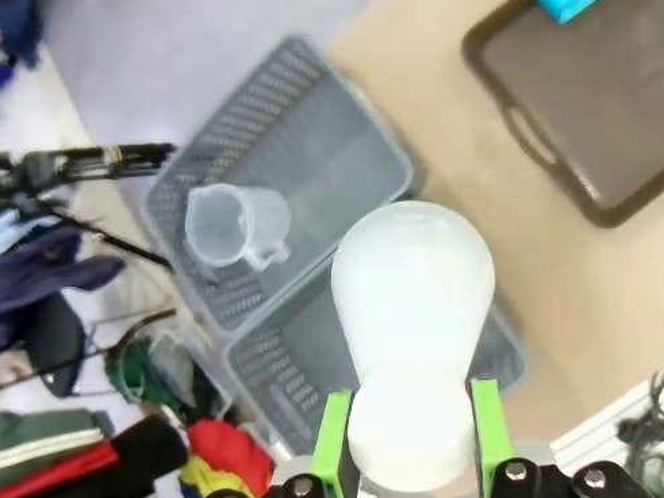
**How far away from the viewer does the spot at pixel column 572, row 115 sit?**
51.7 cm

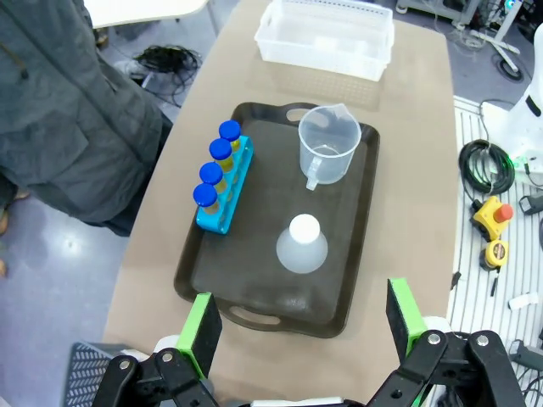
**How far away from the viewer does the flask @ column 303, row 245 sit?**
38.5 cm

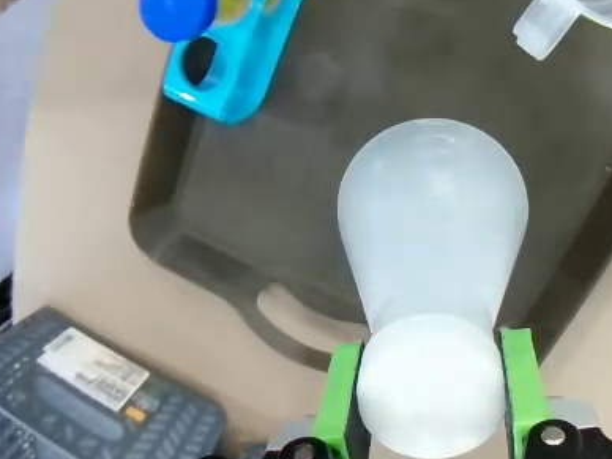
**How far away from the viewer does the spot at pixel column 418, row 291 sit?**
15.0 cm

